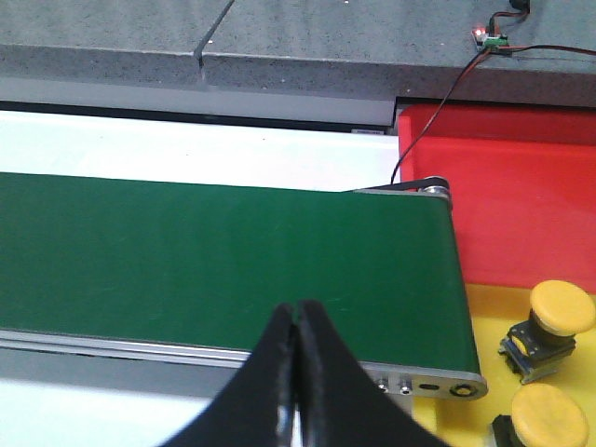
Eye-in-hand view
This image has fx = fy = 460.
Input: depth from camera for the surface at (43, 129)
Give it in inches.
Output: About 22.6 in
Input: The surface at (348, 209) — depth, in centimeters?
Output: About 36.2 cm
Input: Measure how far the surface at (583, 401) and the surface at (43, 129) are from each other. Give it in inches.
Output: About 24.4 in
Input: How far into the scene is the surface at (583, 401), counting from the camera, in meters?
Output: About 0.322 m
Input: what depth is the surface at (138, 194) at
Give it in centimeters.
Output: About 37.9 cm
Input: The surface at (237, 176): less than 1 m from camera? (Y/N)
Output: Y
